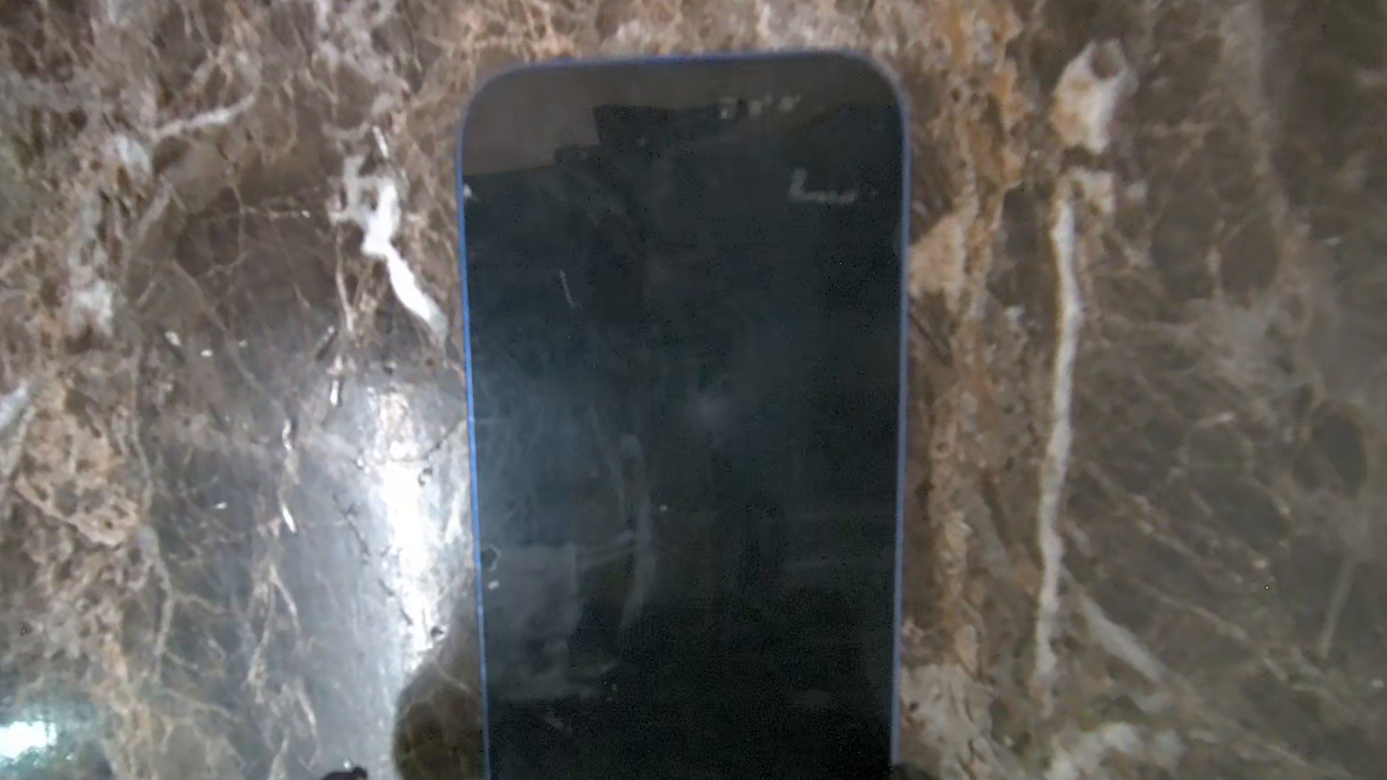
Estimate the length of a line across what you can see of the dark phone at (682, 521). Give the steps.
Actual size ≈ 7.7 cm
Edge pixels: (473, 530), (901, 513)
Size in pixels = √((901 - 473)² + (530 - 513)²) = 428 px
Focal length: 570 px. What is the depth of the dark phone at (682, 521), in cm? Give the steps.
Distance = focal length × actual size / size in pixels = 570 × 7.7 / 428 = 10.3 cm
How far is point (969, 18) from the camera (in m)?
0.097
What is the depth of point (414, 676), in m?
0.106
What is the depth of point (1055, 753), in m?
0.105
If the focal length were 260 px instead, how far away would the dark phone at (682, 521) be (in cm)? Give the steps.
Distance = focal length × actual size / size in pixels = 260 × 7.7 / 428 = 4.7 cm
